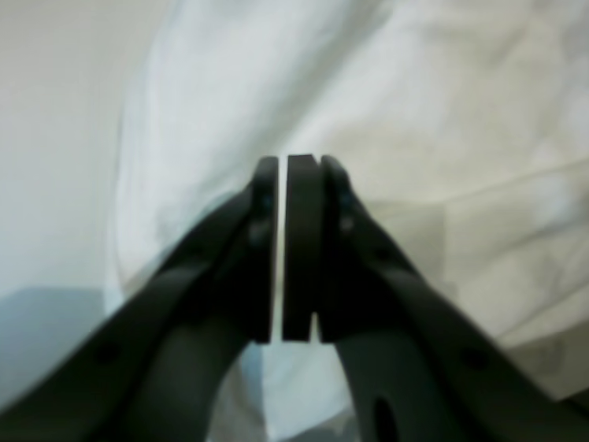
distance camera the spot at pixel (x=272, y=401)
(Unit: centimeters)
~15.0 centimeters
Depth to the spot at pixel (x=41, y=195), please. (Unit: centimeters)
~13.7 centimeters
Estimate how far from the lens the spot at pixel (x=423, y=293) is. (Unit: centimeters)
~7.6 centimeters
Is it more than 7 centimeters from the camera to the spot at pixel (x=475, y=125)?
yes
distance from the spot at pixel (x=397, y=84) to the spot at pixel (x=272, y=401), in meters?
~0.119 meters
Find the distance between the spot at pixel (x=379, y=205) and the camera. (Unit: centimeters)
~15.4 centimeters
